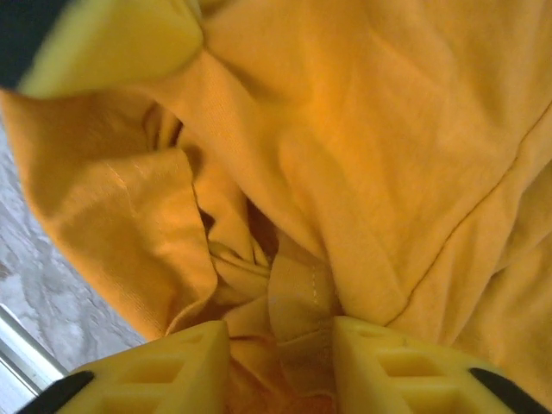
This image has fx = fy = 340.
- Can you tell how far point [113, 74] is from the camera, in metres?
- That's 0.072 m.
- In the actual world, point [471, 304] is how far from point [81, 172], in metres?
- Roughly 0.119 m.
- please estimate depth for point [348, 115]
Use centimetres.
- 10.1 cm from the camera.
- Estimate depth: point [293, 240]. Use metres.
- It's 0.095 m away.
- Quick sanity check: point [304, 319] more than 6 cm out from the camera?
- yes
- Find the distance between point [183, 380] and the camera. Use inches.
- Looks like 2.4 in.
